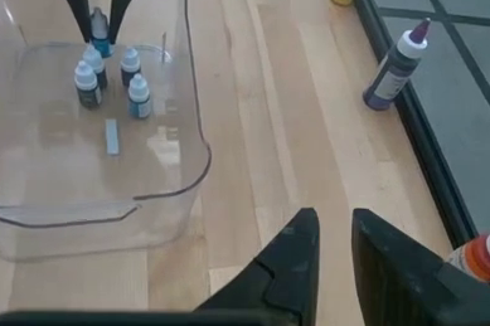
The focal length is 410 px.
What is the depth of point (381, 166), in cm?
44.1
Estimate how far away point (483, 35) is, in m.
2.21
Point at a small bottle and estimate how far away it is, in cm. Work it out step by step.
Position in the image: (88, 89)
Edge pixels: (80, 60), (93, 109)
Apparent span = √((93 − 80)² + (109 − 60)²) = 51 px
True span ≈ 4.6 cm
Depth = focal length × true span ÷ apparent span = 410 × 4.6 ÷ 51 = 37.0 cm
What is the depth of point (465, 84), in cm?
193.2
